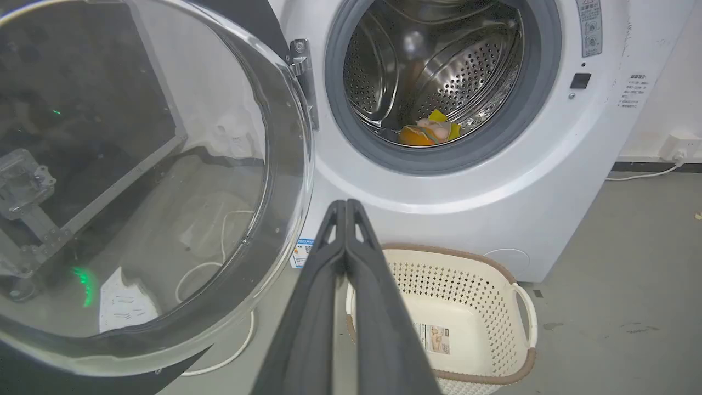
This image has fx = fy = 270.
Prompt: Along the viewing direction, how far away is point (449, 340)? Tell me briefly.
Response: Point (449, 340) has a depth from the camera of 55.5 cm.

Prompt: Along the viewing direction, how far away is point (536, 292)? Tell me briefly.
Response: Point (536, 292) has a depth from the camera of 63.6 cm.

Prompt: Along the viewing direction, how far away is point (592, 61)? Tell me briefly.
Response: Point (592, 61) has a depth from the camera of 35.9 cm.

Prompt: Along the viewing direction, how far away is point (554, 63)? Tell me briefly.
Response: Point (554, 63) has a depth from the camera of 36.5 cm.

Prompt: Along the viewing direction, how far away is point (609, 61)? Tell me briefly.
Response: Point (609, 61) has a depth from the camera of 35.3 cm.

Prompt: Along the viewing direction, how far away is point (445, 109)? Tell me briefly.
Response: Point (445, 109) has a depth from the camera of 75.6 cm.

